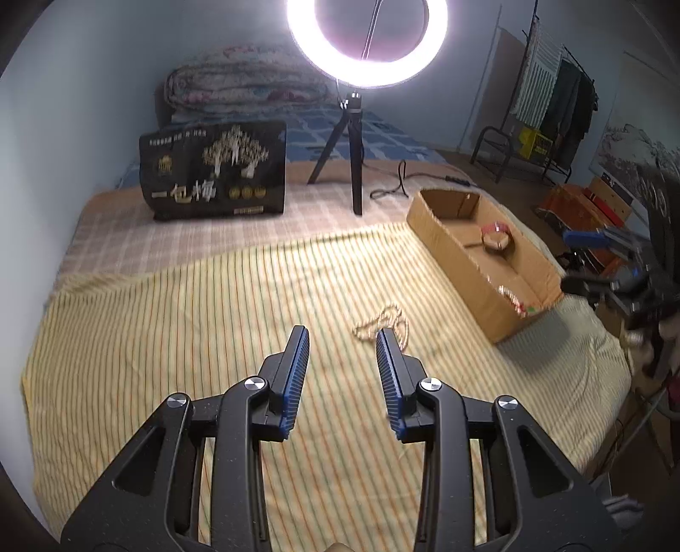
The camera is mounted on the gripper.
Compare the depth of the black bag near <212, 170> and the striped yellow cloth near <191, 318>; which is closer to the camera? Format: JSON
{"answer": "striped yellow cloth"}
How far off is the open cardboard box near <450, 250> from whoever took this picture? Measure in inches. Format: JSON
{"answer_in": 13.0}
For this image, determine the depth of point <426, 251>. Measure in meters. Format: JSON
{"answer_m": 0.389}
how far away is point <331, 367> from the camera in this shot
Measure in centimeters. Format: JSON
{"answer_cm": 24.4}
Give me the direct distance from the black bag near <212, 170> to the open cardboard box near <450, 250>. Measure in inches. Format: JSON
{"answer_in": 14.0}
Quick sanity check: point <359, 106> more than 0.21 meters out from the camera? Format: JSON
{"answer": true}
